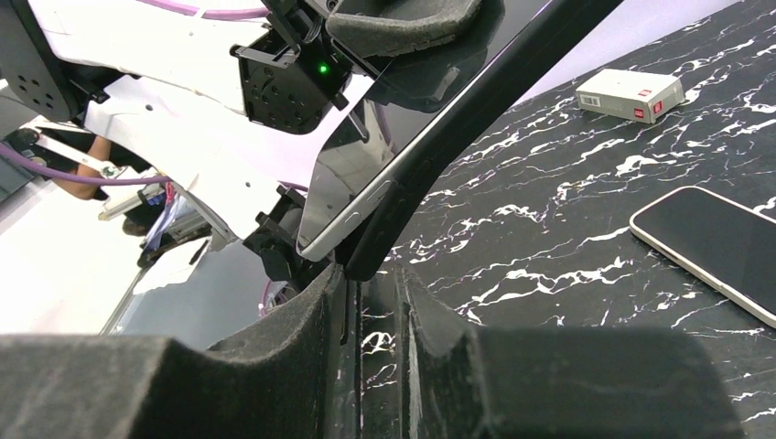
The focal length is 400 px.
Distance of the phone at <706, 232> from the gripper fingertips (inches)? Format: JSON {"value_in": 13.7}
